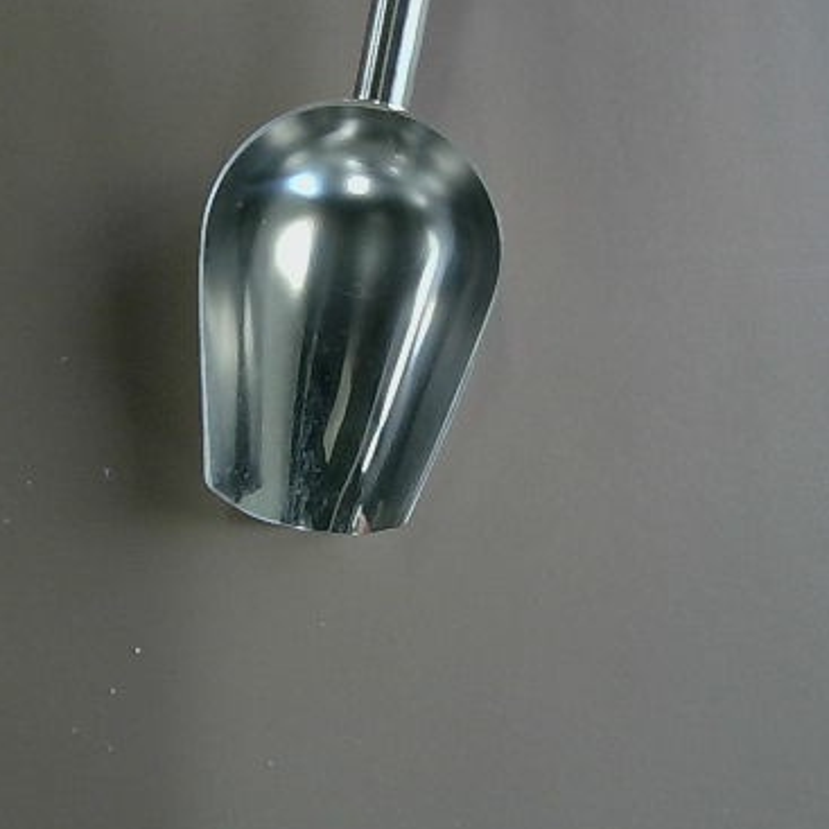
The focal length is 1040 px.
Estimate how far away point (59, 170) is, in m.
0.37
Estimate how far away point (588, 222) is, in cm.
37.5
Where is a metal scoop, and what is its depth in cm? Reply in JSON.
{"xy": [351, 346], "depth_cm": 34.8}
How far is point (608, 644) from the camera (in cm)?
37.2
